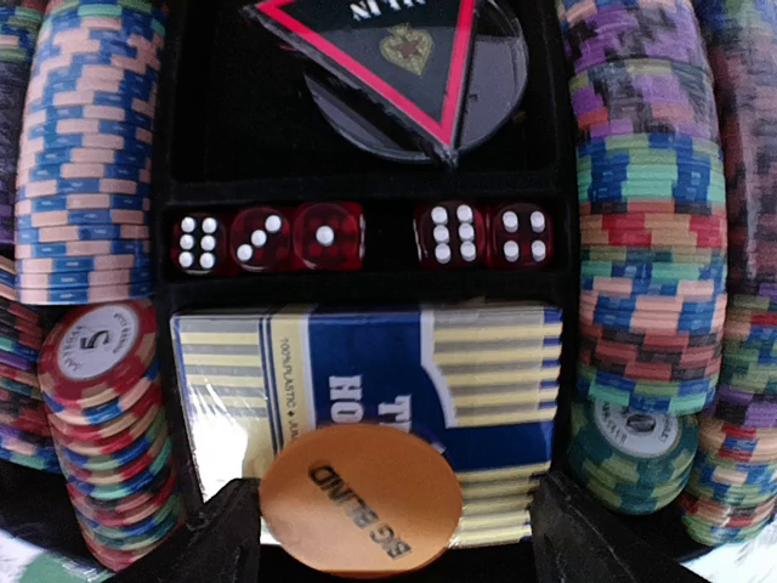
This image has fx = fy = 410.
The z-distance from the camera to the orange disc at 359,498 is 85 mm.
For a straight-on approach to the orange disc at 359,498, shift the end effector 8 mm left and 8 mm up.
